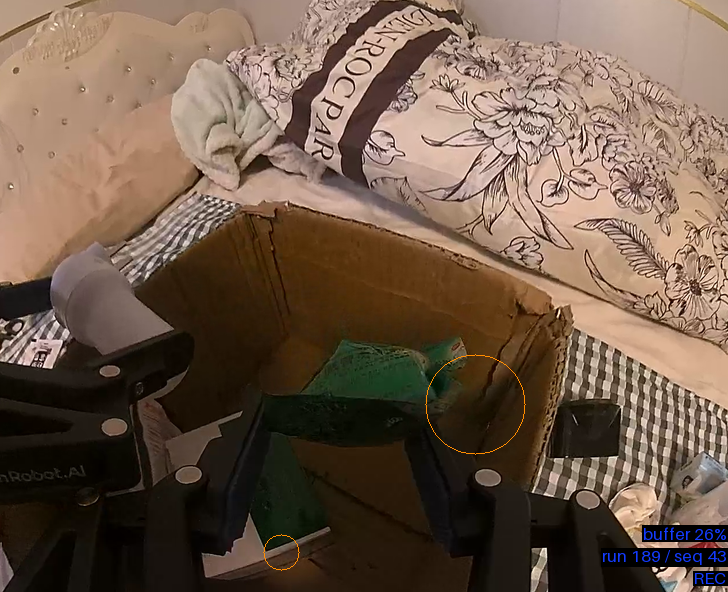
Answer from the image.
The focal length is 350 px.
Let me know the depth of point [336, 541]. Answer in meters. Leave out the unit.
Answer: 0.205
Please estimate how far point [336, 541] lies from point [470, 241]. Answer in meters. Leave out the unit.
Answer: 0.381
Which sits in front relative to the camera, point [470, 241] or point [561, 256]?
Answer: point [561, 256]
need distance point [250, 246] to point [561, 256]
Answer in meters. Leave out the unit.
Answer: 0.327
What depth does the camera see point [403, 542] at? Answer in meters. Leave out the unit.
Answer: 0.204
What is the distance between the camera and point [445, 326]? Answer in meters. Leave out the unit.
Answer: 0.224
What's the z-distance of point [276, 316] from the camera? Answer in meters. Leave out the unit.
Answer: 0.309
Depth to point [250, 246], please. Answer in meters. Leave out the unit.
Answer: 0.251
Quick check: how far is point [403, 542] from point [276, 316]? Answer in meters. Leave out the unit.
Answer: 0.215
